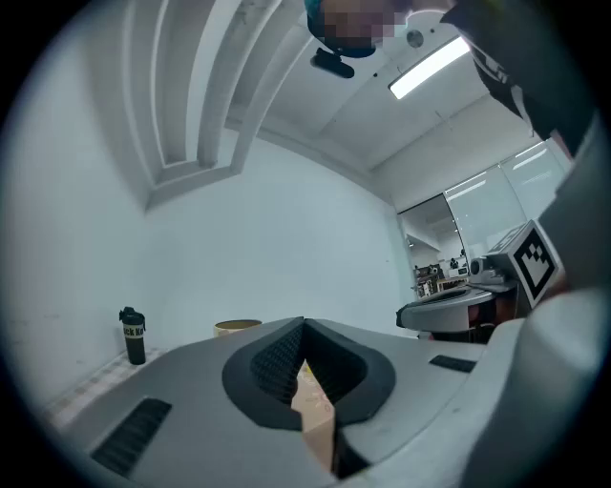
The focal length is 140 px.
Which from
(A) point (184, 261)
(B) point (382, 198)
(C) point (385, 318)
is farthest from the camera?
(B) point (382, 198)

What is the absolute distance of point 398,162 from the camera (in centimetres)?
253.4

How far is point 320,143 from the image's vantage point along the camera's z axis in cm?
212.9

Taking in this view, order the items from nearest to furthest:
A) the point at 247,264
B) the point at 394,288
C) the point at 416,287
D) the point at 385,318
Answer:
the point at 247,264, the point at 385,318, the point at 394,288, the point at 416,287

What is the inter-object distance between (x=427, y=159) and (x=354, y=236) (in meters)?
2.532

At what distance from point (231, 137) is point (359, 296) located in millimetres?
1858

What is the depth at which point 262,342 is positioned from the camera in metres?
0.064

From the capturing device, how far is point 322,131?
2143 mm

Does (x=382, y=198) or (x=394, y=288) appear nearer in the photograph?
(x=394, y=288)

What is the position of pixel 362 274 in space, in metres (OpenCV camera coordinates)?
(0.566, 0.310, 1.392)

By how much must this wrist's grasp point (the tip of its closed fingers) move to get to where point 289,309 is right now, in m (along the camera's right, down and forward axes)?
(-0.115, 0.367, 0.758)

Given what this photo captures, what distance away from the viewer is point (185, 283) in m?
0.591

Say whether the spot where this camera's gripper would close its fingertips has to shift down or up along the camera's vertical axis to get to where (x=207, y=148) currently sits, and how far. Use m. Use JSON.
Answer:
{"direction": "up", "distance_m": 0.647}

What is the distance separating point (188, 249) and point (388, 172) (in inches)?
140.53

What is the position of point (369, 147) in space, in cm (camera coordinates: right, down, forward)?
(127.8, -195.2, 245.0)

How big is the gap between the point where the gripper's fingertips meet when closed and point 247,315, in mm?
774

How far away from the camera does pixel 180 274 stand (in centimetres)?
58.8

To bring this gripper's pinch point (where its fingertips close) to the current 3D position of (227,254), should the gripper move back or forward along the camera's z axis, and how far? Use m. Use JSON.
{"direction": "forward", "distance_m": 0.651}

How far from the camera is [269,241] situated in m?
0.938

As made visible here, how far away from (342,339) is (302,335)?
4.1 cm

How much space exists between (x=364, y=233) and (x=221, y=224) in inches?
58.53

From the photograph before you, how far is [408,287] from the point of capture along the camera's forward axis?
2009 millimetres

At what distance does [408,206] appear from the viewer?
254.0 cm

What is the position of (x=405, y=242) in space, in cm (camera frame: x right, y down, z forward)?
(182.1, -2.0, 235.8)

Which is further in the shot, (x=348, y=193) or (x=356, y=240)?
(x=348, y=193)

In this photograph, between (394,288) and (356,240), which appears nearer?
(356,240)

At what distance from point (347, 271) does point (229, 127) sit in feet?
5.744
